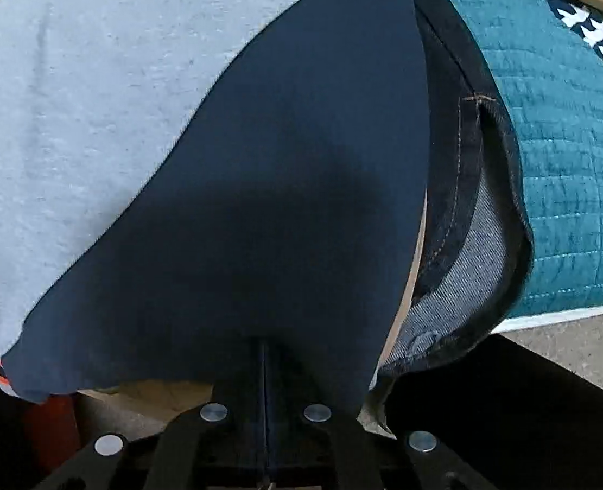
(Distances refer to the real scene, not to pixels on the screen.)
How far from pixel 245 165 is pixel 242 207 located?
0.052 ft

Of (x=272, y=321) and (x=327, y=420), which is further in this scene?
(x=272, y=321)

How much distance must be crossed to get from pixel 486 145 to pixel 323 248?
0.091 meters

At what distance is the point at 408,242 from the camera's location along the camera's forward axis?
0.120 metres

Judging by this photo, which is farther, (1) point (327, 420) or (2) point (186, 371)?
(2) point (186, 371)

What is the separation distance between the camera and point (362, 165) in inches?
4.67

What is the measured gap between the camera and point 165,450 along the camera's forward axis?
6.0 centimetres

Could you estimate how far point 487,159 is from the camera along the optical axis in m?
0.132

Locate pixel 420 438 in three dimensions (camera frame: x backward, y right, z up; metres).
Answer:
(-0.069, 0.031, -0.047)

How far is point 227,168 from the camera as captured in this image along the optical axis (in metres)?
0.121

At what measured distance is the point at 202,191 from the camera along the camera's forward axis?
0.122m

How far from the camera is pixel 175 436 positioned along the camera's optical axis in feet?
0.213

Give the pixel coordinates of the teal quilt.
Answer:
(595,171)

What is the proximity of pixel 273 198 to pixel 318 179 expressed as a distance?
1.8 centimetres

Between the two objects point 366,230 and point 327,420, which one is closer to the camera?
point 327,420

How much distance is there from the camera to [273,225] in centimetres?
12.1

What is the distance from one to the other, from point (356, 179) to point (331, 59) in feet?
0.161

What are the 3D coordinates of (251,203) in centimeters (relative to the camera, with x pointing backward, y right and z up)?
(-12.1, -1.8, 1.5)
